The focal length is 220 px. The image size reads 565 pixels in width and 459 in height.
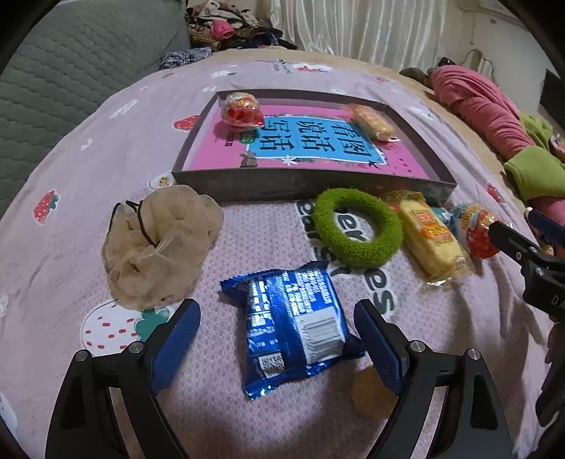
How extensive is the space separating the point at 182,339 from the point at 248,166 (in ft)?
0.579

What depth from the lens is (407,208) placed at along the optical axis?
160mm

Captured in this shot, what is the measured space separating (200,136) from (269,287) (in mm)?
212

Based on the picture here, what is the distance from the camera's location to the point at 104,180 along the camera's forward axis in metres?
0.192

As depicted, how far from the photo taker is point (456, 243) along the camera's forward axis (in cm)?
13.4

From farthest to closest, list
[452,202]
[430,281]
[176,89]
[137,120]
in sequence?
[176,89] → [137,120] → [452,202] → [430,281]

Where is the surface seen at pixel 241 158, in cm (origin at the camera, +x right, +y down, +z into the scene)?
(-4.1, -9.1, 22.2)

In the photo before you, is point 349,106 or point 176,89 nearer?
point 349,106

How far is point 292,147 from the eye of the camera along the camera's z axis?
237 millimetres

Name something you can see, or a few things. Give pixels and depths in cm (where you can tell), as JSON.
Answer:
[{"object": "pink bedspread", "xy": [87, 170]}, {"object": "green fuzzy ring", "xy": [357, 229]}, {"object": "blue snack packet", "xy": [291, 328], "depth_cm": 10.3}, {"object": "shallow box", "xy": [303, 183], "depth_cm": 18.2}, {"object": "yellow wrapped cake", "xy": [432, 237], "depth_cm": 13.6}]

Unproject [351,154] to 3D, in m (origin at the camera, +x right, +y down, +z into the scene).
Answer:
(0.088, -0.106, 0.239)

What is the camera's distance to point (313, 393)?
98mm

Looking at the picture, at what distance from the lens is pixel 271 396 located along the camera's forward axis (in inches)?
3.82

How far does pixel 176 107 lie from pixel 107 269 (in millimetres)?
337

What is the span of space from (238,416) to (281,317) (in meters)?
0.063

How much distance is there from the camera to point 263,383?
9.8 centimetres

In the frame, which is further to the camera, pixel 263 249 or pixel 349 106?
pixel 349 106

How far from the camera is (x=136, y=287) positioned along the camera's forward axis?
11.5 centimetres
